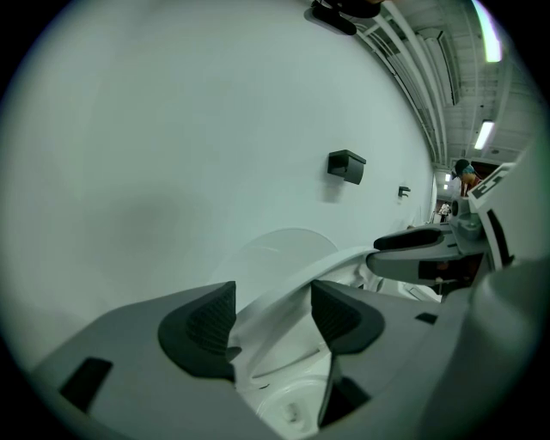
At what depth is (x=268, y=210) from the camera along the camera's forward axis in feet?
1.625

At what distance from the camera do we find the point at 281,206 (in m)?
0.514

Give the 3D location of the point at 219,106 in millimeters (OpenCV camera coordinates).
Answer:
(-177, -378, 333)

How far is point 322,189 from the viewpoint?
1.892 ft

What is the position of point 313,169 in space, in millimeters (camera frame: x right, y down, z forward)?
(178, -215, 532)

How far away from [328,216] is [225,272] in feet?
1.913

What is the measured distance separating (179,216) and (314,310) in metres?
0.455

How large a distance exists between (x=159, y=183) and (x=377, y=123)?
51.77 inches

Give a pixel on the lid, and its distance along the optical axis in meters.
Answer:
(275, 249), 0.216 meters

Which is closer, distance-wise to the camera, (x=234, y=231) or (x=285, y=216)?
(x=234, y=231)

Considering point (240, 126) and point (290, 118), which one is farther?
point (290, 118)

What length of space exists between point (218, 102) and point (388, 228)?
5.108 ft

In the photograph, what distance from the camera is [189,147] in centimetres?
33.7

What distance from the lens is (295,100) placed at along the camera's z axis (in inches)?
16.62

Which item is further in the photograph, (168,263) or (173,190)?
(168,263)

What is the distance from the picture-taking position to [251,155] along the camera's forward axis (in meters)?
0.421

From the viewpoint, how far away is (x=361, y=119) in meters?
0.585

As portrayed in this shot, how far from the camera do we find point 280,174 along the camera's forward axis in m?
0.479
